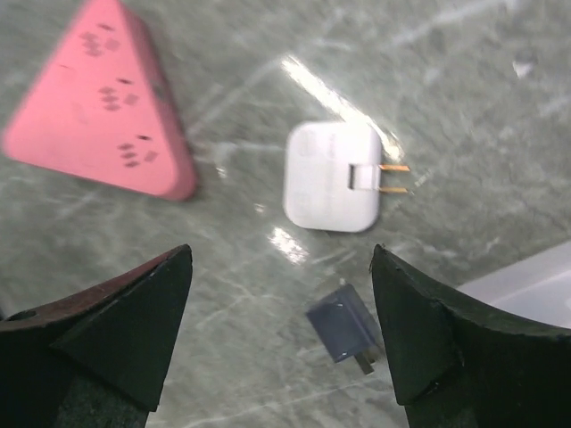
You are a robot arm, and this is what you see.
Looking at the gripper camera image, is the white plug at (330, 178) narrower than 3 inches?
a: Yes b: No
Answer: a
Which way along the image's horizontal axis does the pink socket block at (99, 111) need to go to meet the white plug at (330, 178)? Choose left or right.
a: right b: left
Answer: a
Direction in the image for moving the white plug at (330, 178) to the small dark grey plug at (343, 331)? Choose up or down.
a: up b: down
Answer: b
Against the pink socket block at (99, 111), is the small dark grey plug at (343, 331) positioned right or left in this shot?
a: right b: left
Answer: a
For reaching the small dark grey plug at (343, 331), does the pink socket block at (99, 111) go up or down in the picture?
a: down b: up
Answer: a
